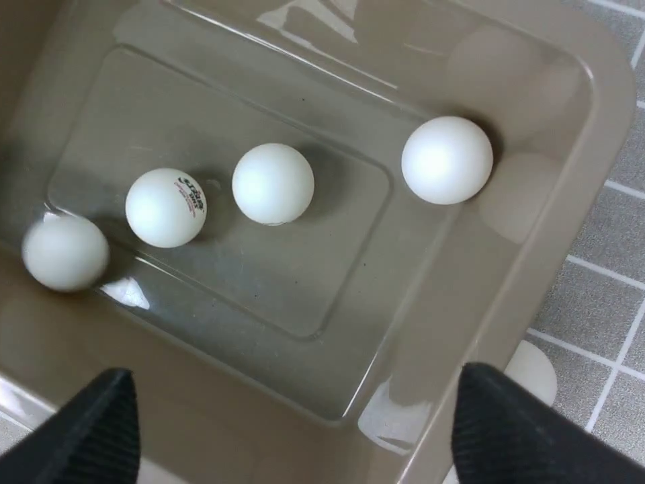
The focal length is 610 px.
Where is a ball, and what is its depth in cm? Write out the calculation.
Location: (166, 199)
Opposite edges: (130, 226), (202, 190)
Span in pixels = sqrt((202 - 130)^2 + (226 - 190)^2) = 80 px
Real span ≈ 4.0 cm
Distance = focal length * real span / span in pixels = 610 * 4.0 / 80 = 30.5 cm
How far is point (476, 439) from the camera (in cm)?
10.6
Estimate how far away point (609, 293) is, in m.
0.29
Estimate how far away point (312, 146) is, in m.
0.32
